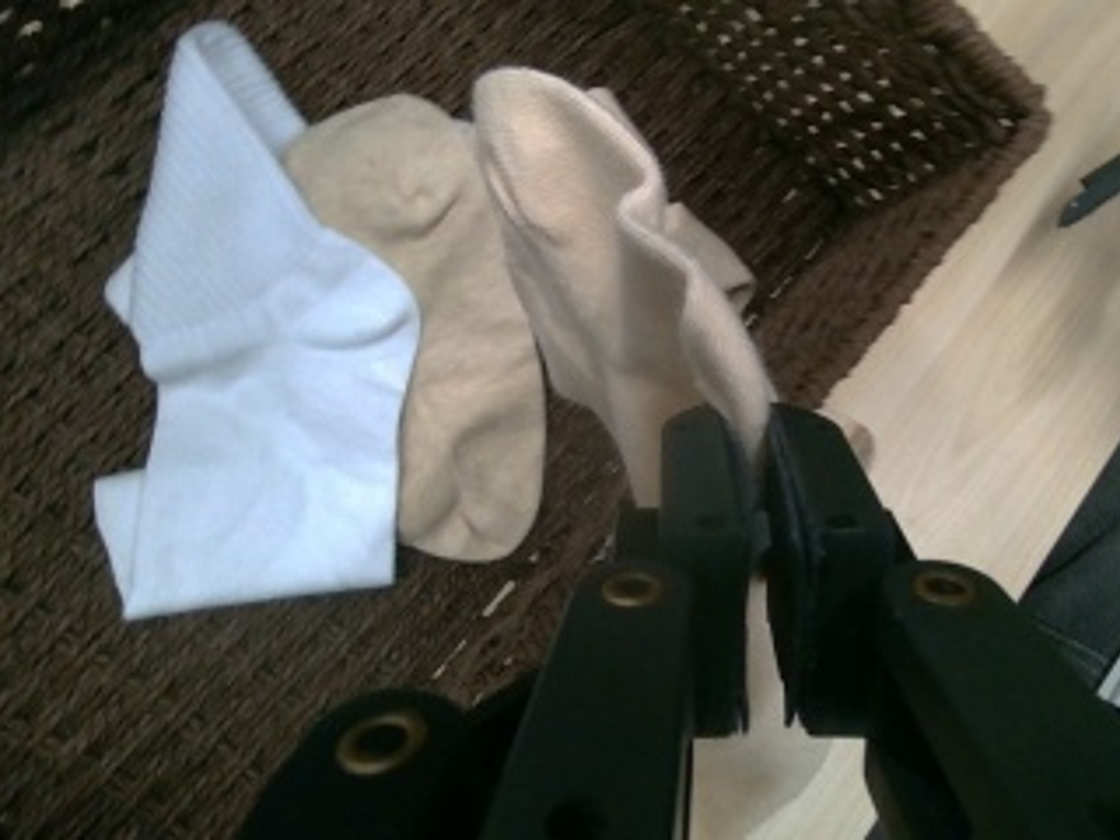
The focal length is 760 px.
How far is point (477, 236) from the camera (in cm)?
26.9
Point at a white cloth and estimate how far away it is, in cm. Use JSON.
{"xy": [267, 313], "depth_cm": 25.4}
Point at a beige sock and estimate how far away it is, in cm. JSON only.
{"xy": [379, 166], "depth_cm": 25.0}
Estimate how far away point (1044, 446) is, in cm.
37.2
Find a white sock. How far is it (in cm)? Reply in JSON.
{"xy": [638, 327], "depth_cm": 12.6}
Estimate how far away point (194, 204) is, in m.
0.240
